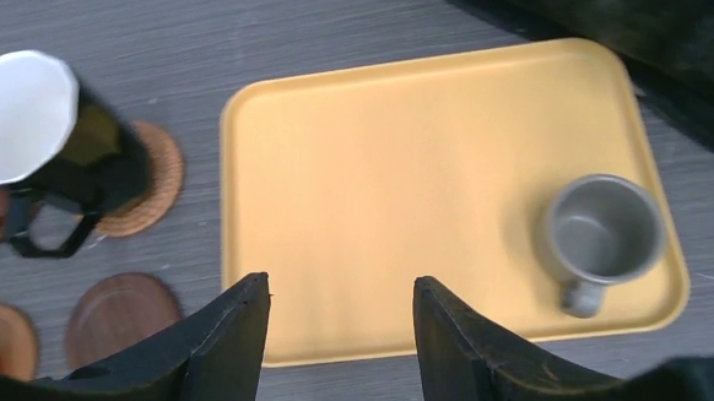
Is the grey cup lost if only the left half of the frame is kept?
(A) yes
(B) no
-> (A)
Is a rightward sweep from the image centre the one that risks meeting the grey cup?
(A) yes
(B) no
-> (A)
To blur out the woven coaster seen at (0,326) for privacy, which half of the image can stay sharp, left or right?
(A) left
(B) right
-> (B)
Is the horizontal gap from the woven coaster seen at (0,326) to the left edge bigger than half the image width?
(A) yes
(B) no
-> (B)
